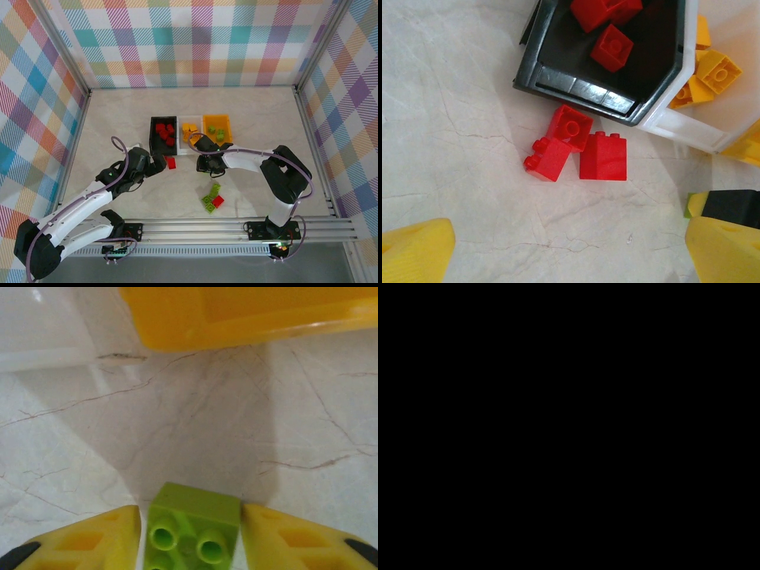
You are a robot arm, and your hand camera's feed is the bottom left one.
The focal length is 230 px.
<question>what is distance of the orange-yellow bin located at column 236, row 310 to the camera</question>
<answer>I'd say 4.5 cm.</answer>
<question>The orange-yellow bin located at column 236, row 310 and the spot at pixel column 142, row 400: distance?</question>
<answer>The distance is about 5.7 cm.</answer>
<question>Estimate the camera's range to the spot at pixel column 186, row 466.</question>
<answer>Close to 9.5 cm.</answer>
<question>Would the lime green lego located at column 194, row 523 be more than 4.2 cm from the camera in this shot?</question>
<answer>yes</answer>
